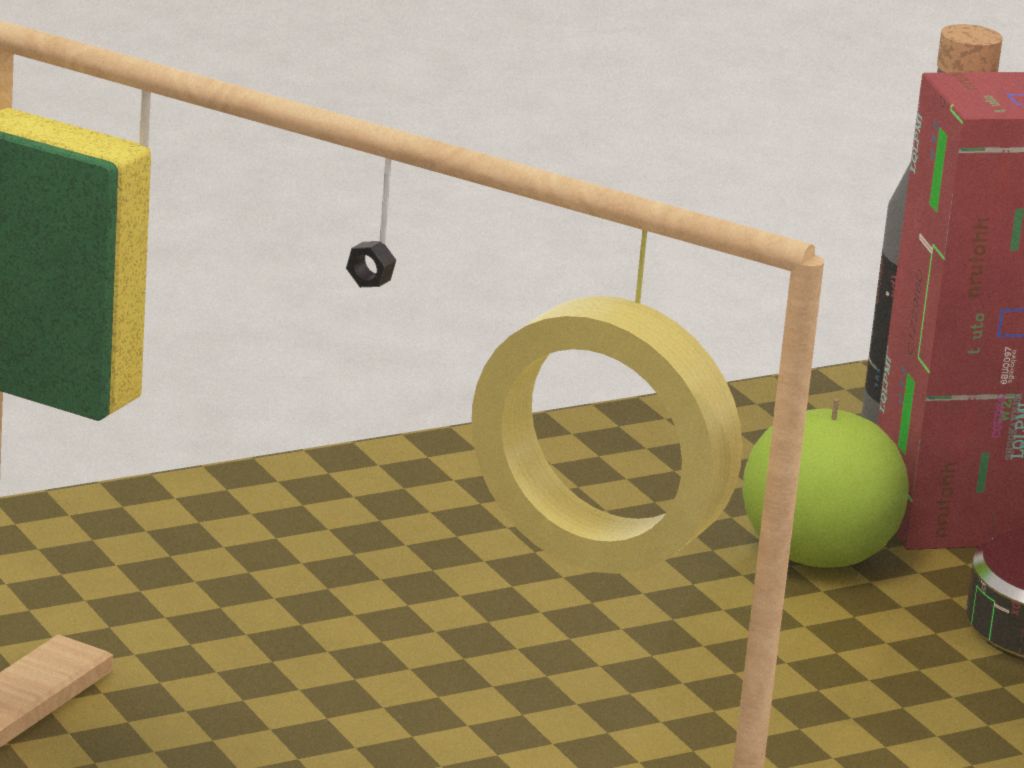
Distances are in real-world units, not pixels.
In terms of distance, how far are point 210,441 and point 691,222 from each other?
2.148m

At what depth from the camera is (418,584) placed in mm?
1945

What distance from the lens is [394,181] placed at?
13.887ft

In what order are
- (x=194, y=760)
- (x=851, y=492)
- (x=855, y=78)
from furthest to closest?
(x=855, y=78), (x=851, y=492), (x=194, y=760)

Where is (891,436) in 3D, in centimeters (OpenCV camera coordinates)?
(18.6, 2.6, 203.5)

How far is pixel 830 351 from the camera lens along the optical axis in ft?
12.883

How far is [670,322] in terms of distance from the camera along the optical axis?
5.053ft

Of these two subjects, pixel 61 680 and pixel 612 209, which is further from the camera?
pixel 61 680

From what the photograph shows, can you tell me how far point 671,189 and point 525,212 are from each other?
0.177m

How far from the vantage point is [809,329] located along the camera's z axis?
1511 mm

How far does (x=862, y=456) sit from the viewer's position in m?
1.958

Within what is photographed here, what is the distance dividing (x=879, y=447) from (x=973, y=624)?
0.096 metres

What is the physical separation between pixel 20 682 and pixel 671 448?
16.96 inches

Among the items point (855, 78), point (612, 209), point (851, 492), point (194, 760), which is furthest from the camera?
point (855, 78)

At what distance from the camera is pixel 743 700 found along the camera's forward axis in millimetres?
1577

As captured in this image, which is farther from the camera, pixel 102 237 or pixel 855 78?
pixel 855 78

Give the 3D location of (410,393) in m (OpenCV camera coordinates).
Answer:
(-0.092, 0.009, 3.764)

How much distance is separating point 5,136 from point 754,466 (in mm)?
485

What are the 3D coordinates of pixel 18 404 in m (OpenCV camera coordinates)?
(-0.436, 0.018, 3.677)

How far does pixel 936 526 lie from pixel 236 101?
0.550m

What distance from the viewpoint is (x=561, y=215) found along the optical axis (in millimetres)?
4185

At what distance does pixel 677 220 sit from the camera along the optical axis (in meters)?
1.521

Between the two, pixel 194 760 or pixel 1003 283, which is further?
pixel 1003 283
